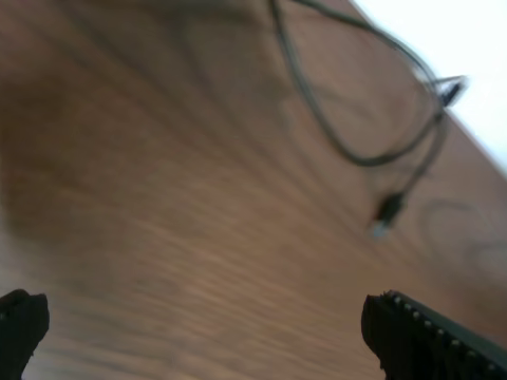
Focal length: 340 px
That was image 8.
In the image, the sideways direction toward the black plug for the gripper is right.
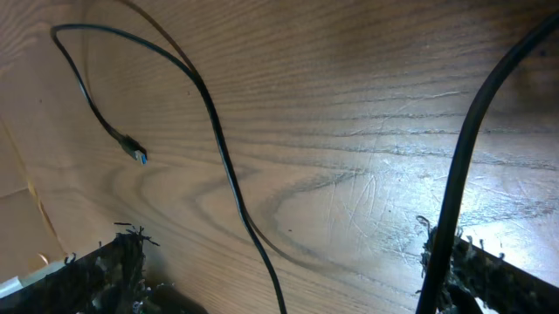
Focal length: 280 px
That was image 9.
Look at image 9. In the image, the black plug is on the left.
